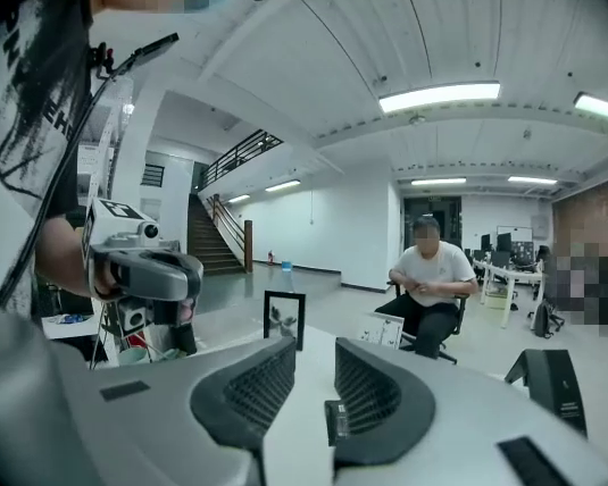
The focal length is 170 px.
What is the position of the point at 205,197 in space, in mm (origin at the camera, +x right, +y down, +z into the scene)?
(-3734, -1766, 5976)

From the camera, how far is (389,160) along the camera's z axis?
3.289 m

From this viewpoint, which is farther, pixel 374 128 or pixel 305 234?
pixel 305 234

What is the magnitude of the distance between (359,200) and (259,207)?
3.485m

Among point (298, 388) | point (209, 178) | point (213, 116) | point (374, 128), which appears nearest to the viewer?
point (298, 388)

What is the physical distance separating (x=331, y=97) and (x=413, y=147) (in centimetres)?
184.9

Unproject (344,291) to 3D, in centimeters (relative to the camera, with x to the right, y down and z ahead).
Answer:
(87.8, 104.0, 351.5)

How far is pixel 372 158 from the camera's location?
10.863 ft

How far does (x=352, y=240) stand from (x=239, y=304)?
270.3cm

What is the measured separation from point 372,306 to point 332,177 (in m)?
3.103

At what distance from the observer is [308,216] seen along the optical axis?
456.7 centimetres

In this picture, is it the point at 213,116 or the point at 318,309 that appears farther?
the point at 213,116

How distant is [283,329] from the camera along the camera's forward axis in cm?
41.9

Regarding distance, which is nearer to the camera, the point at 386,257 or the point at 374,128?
the point at 374,128

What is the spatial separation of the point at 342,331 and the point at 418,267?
4.234ft

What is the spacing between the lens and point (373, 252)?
3.508m

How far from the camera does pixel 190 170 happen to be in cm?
704.8

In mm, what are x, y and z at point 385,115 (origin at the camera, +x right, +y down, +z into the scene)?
(1127, -1851, 1989)

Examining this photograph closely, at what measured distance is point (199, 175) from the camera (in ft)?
22.672

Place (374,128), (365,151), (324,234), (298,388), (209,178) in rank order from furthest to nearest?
(209,178), (324,234), (365,151), (374,128), (298,388)

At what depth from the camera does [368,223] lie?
11.705ft

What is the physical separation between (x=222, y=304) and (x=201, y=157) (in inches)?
295.20

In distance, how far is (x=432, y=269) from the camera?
3.510 ft
